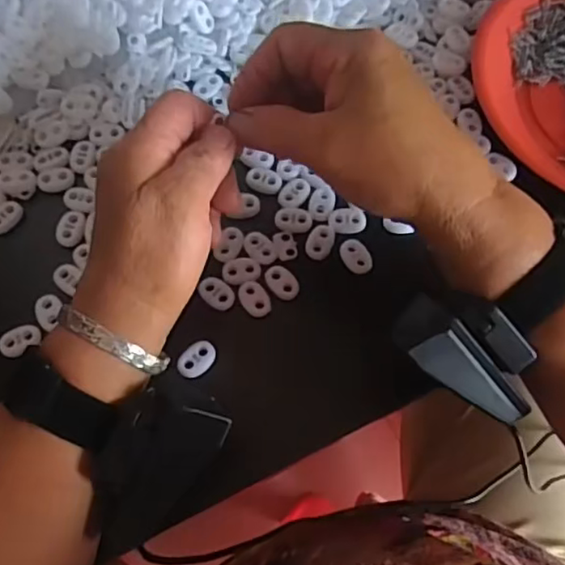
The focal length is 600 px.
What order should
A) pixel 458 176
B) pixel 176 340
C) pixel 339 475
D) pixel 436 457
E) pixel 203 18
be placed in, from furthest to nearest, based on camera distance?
1. pixel 339 475
2. pixel 436 457
3. pixel 203 18
4. pixel 176 340
5. pixel 458 176

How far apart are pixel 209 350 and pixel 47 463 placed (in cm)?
10.8

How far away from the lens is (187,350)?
1.087 feet

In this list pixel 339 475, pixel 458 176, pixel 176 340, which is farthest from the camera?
pixel 339 475

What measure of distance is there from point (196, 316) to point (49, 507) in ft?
0.411

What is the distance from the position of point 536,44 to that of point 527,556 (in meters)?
0.339

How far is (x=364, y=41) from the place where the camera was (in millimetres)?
265

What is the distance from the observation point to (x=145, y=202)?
253 millimetres

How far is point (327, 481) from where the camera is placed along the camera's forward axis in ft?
3.366

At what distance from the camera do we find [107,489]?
10.10 inches

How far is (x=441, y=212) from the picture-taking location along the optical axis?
0.259m

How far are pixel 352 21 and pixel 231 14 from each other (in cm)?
8.4

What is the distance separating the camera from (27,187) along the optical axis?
1.214 feet

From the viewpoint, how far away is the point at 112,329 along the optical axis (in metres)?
0.260

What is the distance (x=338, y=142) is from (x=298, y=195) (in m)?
0.111

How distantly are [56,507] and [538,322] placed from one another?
0.222m

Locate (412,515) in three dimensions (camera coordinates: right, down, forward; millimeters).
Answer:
(88, 158, 411)

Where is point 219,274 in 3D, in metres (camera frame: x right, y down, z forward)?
(-0.036, -0.004, 0.350)

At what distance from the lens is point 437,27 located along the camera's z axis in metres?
0.424

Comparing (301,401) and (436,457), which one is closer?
(301,401)

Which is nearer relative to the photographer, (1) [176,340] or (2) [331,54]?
(2) [331,54]

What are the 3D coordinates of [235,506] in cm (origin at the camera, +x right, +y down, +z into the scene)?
(-7.5, 35.8, 96.7)

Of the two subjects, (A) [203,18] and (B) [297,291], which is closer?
(B) [297,291]
